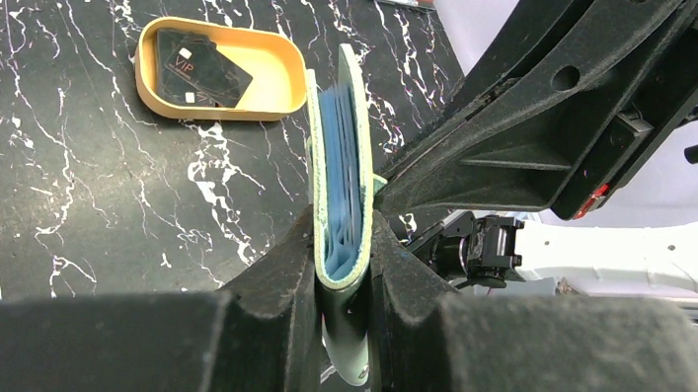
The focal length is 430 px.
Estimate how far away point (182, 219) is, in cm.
44.8
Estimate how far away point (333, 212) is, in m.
0.101
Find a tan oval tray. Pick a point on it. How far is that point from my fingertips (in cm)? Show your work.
Where the fingertips would meet: at (345, 210), depth ≈ 14.9 cm
Tan oval tray: at (263, 51), depth ≈ 53.4 cm
Forward = object depth - fingertip depth = 53.4 - 14.9 = 38.5 cm
Right of the fingertips ≈ -11.0 cm
Down from the fingertips ≈ -15.2 cm
Straight-line distance = √(forward² + right² + down²) = √(38.5² + (-11.0)² + (-15.2)²) = 42.8 cm
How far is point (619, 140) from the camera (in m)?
0.156
